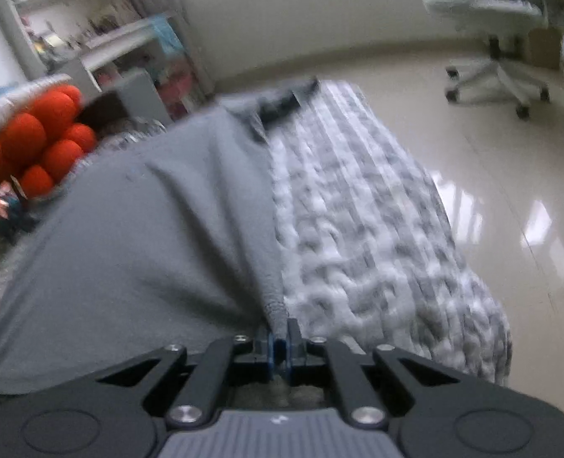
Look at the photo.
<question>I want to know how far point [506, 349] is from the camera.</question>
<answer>175 mm</answer>
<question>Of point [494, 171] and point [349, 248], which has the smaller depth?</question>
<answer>Point [349, 248]</answer>
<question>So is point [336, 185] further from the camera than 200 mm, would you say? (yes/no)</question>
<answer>Yes</answer>
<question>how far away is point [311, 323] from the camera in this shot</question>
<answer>191 mm</answer>
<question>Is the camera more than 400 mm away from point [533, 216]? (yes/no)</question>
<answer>Yes</answer>
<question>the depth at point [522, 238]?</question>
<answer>632 mm</answer>
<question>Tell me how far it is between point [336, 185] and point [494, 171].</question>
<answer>848 mm</answer>
